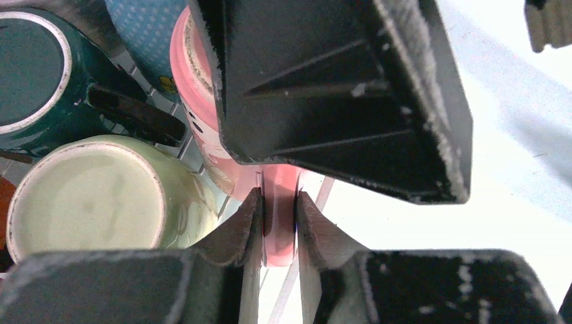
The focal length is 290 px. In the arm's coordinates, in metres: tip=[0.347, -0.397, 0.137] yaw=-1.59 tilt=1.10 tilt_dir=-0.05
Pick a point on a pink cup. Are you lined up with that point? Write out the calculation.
Pink cup: pixel (235, 178)
Spot straight below the gripper: (284, 197)
Error right in the picture: about -0.026 m
Error up in the picture: about 0.010 m
Picture right, in the arm's axes = (cos(yaw), sin(yaw)) = (cos(-1.59), sin(-1.59)) = (-0.019, -1.000)
Picture up, in the arm's axes = (-sin(yaw), cos(yaw)) = (1.000, -0.019)
Move = error right * picture right + error up * picture up = -0.026 * (-0.019, -1.000) + 0.010 * (1.000, -0.019) = (0.010, 0.026) m
Goal = tip + move = (0.347, -0.397) + (0.010, 0.026) = (0.357, -0.371) m
Length of the move = sqrt(0.010^2 + 0.026^2) = 0.028 m
Lined up (within 0.02 m)? 0.028 >= 0.02, so no
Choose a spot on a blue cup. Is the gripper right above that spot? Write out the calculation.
Blue cup: pixel (144, 18)
Spot straight below the gripper: (284, 197)
Error right in the picture: about -0.074 m
Error up in the picture: about 0.091 m
Picture right, in the arm's axes = (cos(yaw), sin(yaw)) = (cos(-1.59), sin(-1.59)) = (-0.019, -1.000)
Picture up, in the arm's axes = (-sin(yaw), cos(yaw)) = (1.000, -0.019)
Move = error right * picture right + error up * picture up = -0.074 * (-0.019, -1.000) + 0.091 * (1.000, -0.019) = (0.092, 0.072) m
Goal = tip + move = (0.347, -0.397) + (0.092, 0.072) = (0.439, -0.325) m
Length of the move = sqrt(0.092^2 + 0.072^2) = 0.117 m
Lined up (within 0.02 m)? 0.117 >= 0.02, so no
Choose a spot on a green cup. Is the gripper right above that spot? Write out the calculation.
Green cup: pixel (72, 97)
Spot straight below the gripper: (284, 197)
Error right in the picture: about -0.110 m
Error up in the picture: about 0.050 m
Picture right, in the arm's axes = (cos(yaw), sin(yaw)) = (cos(-1.59), sin(-1.59)) = (-0.019, -1.000)
Picture up, in the arm's axes = (-sin(yaw), cos(yaw)) = (1.000, -0.019)
Move = error right * picture right + error up * picture up = -0.110 * (-0.019, -1.000) + 0.050 * (1.000, -0.019) = (0.052, 0.109) m
Goal = tip + move = (0.347, -0.397) + (0.052, 0.109) = (0.399, -0.288) m
Length of the move = sqrt(0.052^2 + 0.109^2) = 0.121 m
Lined up (within 0.02 m)? 0.121 >= 0.02, so no
